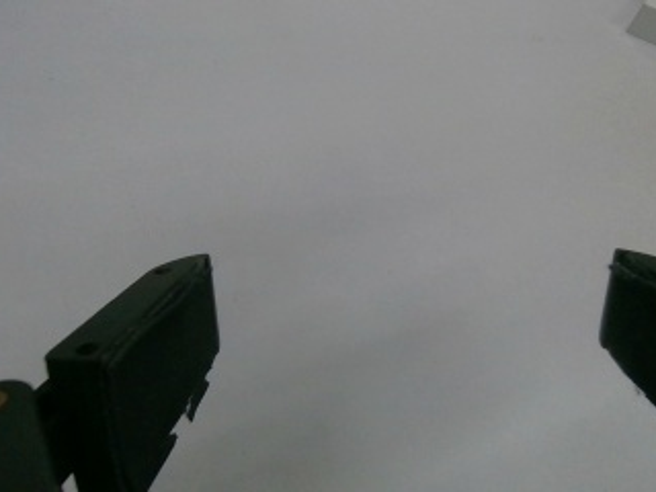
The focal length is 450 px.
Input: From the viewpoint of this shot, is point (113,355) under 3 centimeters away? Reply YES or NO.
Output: NO
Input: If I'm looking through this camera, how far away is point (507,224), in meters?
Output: Approximately 0.204 meters.
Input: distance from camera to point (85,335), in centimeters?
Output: Roughly 6.7 centimeters from the viewpoint.
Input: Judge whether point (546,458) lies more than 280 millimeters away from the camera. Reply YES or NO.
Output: NO
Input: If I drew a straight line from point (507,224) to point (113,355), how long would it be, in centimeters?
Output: That's roughly 18.3 centimeters.
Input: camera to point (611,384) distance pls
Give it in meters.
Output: Its depth is about 0.157 meters.
